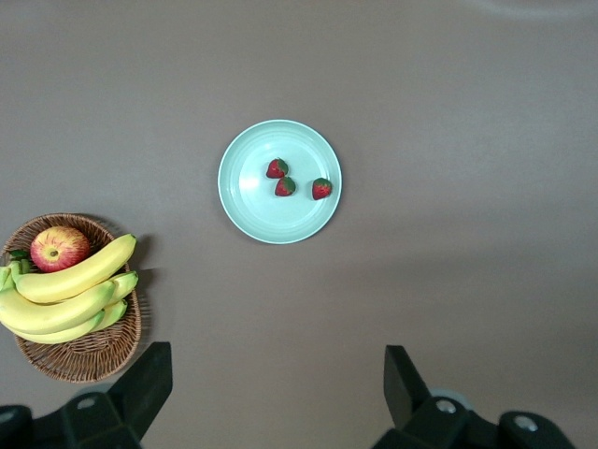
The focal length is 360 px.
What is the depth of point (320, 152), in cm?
59.3
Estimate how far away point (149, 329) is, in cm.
61.7
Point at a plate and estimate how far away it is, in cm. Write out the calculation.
Pixel: (253, 200)
Edge pixels: (218, 182), (342, 182)
Apparent size = 342 - 218 = 124 px
Real size ≈ 20.1 cm
Depth = focal length * real size / apparent size = 360 * 20.1 / 124 = 58.4 cm
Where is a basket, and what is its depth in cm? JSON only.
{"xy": [90, 349], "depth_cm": 60.6}
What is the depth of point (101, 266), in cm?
53.1
